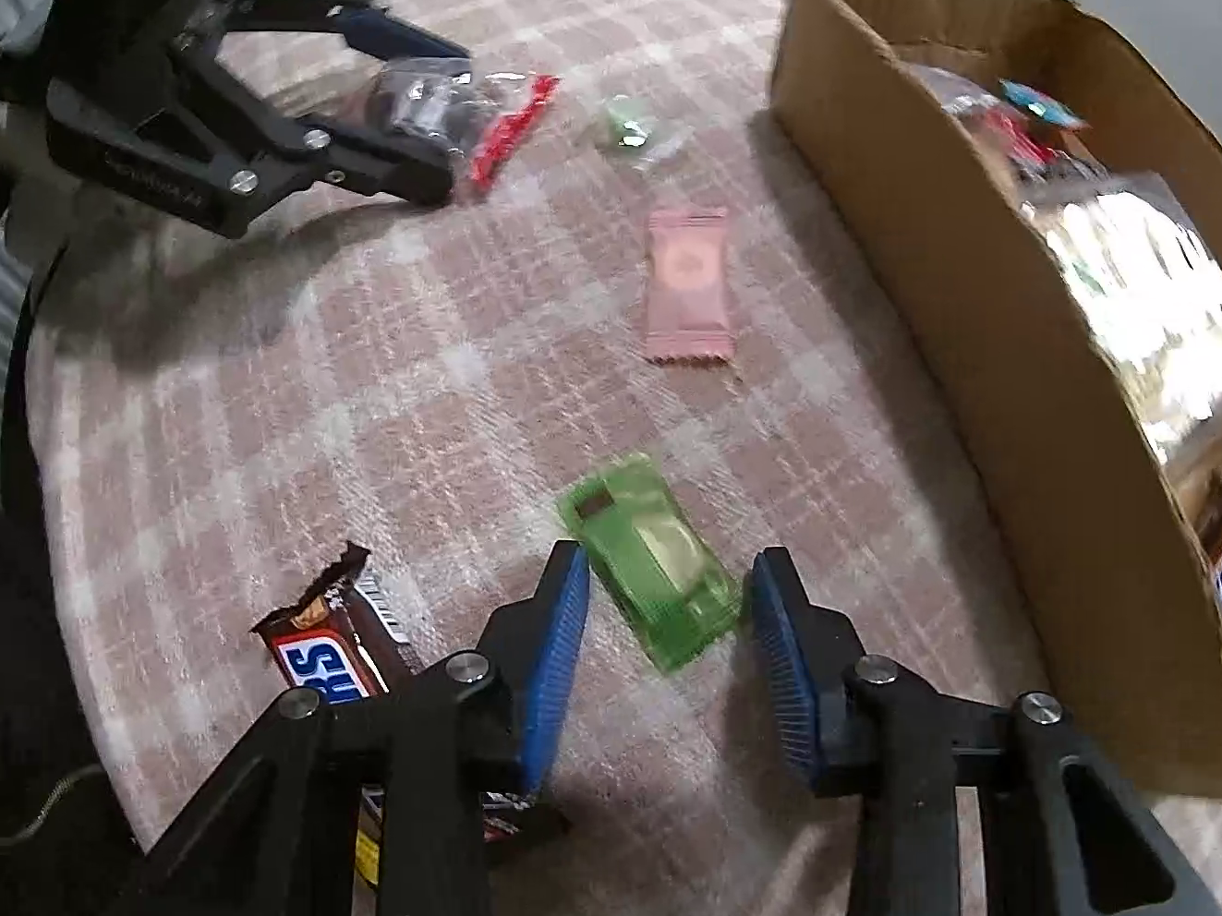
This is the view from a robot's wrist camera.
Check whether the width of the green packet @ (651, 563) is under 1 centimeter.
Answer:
No.
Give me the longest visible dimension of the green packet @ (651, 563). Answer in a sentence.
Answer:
In the real world, the longest dimension of the green packet @ (651, 563) is about 4.8 centimeters.
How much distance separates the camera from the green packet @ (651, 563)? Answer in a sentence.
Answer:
The estimated depth of the green packet @ (651, 563) from the camera is 12.5 centimeters.
